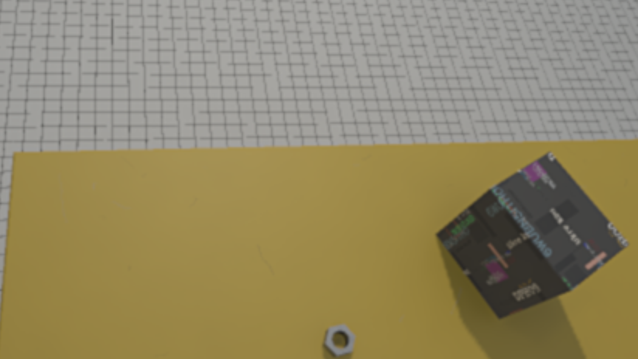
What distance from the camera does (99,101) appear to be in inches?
42.64

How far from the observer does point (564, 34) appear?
1529 millimetres

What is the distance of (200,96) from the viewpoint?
1.147 meters

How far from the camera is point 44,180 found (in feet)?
1.195

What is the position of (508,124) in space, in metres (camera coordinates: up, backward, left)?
(0.135, -1.321, -0.474)

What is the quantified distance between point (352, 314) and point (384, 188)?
11.2cm

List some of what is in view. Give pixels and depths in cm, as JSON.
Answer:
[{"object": "nut", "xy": [347, 338], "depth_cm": 35.6}, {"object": "box", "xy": [530, 237], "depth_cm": 33.7}]

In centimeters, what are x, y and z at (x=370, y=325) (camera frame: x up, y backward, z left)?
(-10.7, -37.1, -3.8)

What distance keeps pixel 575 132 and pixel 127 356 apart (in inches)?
51.98

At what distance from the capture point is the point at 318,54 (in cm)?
128.2

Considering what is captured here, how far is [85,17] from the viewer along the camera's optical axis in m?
1.174

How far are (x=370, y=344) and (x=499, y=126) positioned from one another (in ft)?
3.482

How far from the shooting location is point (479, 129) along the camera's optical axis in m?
1.291

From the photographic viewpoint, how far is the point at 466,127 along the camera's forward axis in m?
1.285
